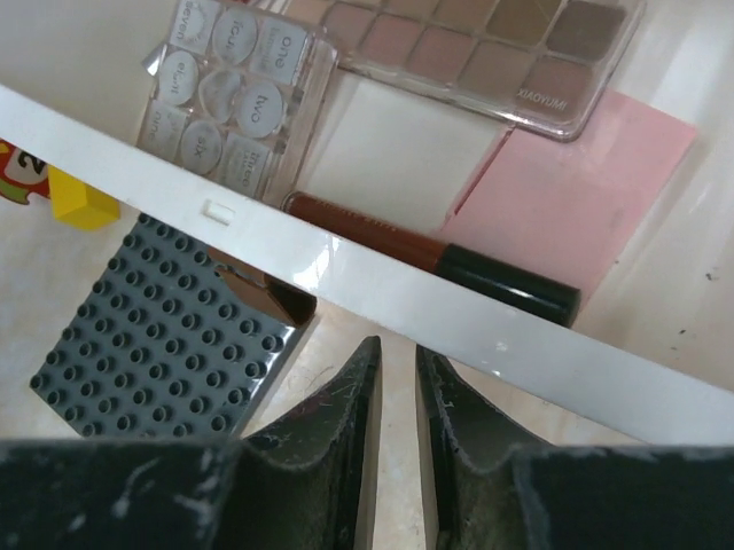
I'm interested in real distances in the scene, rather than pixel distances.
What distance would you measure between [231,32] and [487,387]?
18.2 cm

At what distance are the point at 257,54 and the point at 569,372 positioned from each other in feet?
0.495

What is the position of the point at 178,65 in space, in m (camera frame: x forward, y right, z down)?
(0.191, -0.069, -0.078)

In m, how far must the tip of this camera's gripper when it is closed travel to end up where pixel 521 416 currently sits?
0.107

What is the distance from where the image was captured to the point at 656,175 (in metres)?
0.145

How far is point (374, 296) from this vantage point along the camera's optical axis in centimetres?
10.4

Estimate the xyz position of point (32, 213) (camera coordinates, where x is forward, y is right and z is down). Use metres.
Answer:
(0.348, -0.220, -0.041)

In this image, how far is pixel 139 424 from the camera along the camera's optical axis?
10.95 inches

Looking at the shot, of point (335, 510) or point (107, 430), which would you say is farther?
point (107, 430)

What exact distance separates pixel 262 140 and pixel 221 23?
45mm

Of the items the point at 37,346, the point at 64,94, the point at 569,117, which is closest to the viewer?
the point at 569,117

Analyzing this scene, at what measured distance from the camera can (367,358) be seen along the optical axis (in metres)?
0.122

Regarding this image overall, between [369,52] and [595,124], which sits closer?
[595,124]

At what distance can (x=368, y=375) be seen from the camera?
11.0cm

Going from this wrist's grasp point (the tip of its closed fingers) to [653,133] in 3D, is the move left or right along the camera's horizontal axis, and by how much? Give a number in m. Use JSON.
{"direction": "right", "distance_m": 0.079}

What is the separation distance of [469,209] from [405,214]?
0.89 inches

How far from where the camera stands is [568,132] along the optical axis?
14.9 centimetres

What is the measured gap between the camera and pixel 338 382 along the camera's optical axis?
106mm

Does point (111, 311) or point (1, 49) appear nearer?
point (1, 49)

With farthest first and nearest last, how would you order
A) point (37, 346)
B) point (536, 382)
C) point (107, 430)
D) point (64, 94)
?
point (37, 346) > point (107, 430) > point (64, 94) > point (536, 382)

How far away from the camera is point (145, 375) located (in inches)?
11.13

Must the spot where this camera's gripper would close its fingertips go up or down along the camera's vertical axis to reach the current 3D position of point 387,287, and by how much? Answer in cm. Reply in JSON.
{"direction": "up", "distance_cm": 1.9}

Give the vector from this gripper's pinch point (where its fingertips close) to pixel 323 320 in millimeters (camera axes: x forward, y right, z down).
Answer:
(117, -32, 2)

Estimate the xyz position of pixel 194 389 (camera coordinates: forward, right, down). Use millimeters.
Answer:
(272, -91, 61)

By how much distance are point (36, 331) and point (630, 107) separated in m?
0.349

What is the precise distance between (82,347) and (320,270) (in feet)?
0.806

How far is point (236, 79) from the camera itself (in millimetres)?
182
